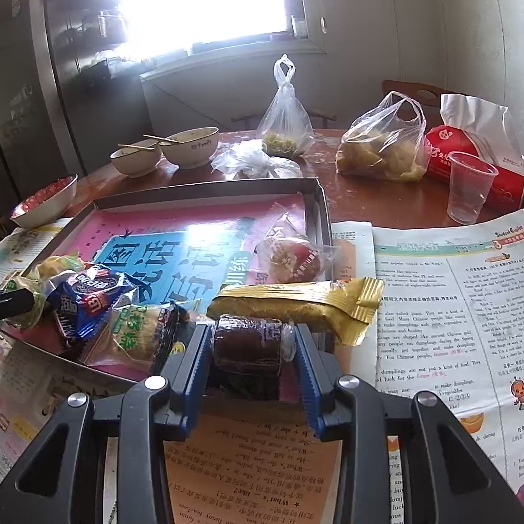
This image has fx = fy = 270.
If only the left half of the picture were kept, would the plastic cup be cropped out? Yes.
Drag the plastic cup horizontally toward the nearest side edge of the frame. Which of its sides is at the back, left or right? Left.
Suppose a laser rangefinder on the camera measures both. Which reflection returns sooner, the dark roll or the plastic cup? The dark roll.
